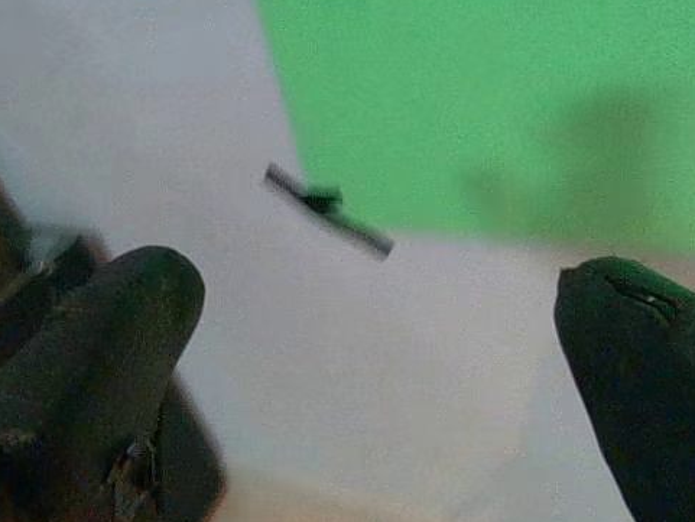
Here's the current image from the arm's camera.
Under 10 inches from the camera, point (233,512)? no
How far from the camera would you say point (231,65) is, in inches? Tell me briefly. The z-distance from the camera to point (231,65) is 16.8 inches.
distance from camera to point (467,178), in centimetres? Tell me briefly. The z-distance from the camera to point (467,178) is 41.7 centimetres.
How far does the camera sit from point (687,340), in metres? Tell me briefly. Point (687,340) appears at a camera distance of 0.073 metres.
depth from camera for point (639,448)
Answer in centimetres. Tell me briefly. The camera sees point (639,448) at a depth of 7.8 centimetres.
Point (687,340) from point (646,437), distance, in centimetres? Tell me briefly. Straight-line distance, point (687,340) to point (646,437): 1.4 centimetres.
